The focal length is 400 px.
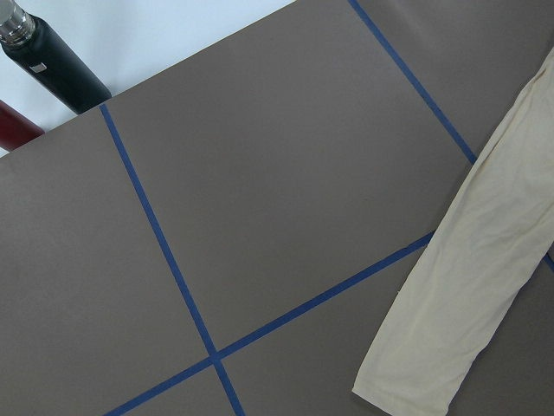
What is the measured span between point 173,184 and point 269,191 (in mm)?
133

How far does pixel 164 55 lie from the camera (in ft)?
2.290

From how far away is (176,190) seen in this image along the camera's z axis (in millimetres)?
545

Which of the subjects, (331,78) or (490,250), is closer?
(490,250)

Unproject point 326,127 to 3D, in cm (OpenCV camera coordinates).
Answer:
(6.7, -11.2, 54.5)

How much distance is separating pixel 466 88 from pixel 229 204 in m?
0.352

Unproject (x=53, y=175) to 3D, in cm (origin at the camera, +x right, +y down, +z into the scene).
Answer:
(-31.9, -5.0, 57.2)

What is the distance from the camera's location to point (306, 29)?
591 millimetres

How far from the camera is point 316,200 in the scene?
1.704 ft

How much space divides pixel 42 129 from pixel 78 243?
0.237 meters

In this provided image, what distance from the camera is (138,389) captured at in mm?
481

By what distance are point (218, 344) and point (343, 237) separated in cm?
20.0

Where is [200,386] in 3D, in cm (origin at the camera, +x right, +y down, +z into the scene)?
(-9.1, 20.8, 47.4)

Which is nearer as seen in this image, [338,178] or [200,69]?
[338,178]

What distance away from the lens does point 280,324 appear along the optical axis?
483 millimetres

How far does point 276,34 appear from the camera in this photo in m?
0.594

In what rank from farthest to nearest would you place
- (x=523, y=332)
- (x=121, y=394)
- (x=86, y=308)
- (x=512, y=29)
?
(x=512, y=29)
(x=86, y=308)
(x=121, y=394)
(x=523, y=332)

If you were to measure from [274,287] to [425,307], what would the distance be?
0.178 m

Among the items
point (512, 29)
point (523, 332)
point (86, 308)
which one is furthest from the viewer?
point (512, 29)

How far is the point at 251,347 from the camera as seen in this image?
0.480 m

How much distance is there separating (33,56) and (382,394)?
0.615 m

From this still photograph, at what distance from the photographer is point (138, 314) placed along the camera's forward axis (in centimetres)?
50.5
